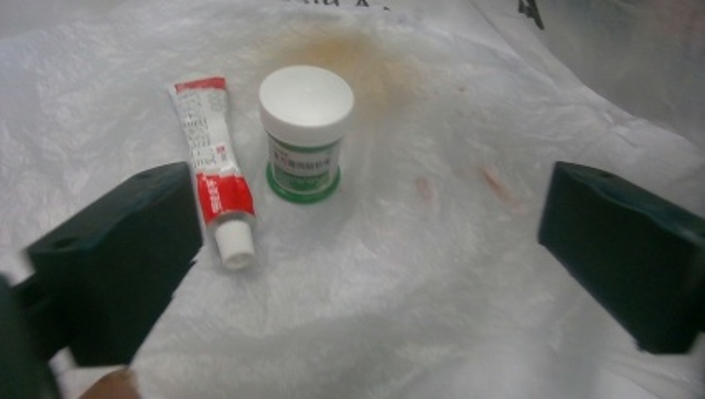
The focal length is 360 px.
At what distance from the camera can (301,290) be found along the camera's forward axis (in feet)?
0.52

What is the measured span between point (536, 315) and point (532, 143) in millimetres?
121

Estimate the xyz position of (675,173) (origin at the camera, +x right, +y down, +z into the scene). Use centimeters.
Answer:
(22.3, -1.8, 24.7)

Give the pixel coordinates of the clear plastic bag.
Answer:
[433, 275]

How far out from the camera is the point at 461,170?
215 mm

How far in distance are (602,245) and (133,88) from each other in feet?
0.78

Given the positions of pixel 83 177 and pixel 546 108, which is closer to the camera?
pixel 83 177

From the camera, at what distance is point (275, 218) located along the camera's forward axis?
17.7cm

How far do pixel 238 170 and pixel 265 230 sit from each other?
0.03m

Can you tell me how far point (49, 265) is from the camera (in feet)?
0.17

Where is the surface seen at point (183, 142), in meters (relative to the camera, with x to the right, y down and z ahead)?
(-0.091, -0.031, 0.194)

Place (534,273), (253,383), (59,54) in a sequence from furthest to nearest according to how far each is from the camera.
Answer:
(59,54)
(534,273)
(253,383)

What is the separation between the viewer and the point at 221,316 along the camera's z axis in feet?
0.48

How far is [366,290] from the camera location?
163 millimetres

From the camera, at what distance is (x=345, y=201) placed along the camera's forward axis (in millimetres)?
189

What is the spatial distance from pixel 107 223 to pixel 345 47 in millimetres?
243

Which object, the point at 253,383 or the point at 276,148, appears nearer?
the point at 253,383

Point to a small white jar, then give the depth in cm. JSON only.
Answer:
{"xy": [306, 133], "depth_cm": 14.8}

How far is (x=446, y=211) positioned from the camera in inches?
7.68
